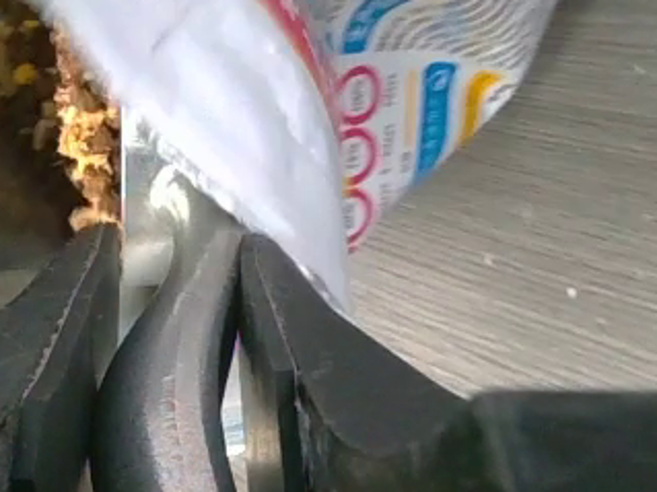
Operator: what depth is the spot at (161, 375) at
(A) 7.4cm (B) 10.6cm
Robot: B
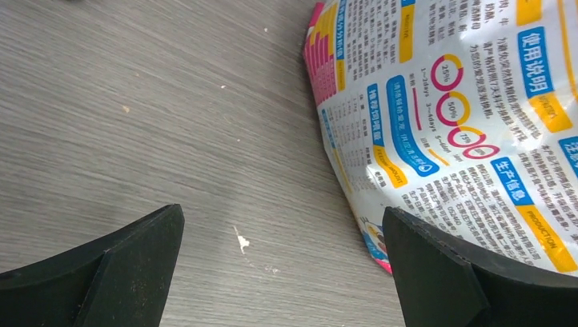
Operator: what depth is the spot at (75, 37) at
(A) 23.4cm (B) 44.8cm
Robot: A
